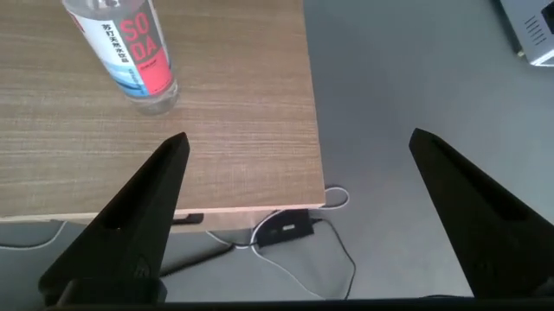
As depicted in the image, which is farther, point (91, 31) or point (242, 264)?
point (242, 264)

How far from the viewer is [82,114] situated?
1.027 ft

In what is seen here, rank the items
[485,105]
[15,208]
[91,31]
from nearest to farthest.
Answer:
[91,31], [15,208], [485,105]

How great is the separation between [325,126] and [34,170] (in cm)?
104.2

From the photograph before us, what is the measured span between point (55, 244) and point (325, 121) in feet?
3.537

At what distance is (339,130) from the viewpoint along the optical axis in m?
1.217

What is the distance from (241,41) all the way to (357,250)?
962 millimetres

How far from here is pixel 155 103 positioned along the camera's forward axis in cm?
30.1

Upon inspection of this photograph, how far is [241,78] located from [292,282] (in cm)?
87.2

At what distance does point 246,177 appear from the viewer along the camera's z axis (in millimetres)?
324

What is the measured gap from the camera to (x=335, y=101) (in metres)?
1.250

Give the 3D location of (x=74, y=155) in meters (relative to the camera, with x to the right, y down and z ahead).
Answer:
(-0.215, 0.002, 0.299)

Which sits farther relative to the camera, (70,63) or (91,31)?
(70,63)

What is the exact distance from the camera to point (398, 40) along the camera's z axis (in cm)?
139.2

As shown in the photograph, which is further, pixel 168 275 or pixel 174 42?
pixel 168 275

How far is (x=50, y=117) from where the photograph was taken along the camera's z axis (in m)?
0.306

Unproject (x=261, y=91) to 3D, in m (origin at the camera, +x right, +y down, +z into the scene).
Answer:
(-0.018, -0.080, 0.362)

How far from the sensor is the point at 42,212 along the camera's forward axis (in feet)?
0.906

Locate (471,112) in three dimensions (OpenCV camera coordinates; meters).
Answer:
(0.939, -0.198, 1.349)

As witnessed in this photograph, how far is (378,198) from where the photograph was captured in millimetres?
1166

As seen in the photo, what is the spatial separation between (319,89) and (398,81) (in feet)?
1.301

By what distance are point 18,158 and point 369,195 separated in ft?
3.613

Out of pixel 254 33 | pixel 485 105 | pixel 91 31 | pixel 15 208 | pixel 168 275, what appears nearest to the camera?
pixel 91 31
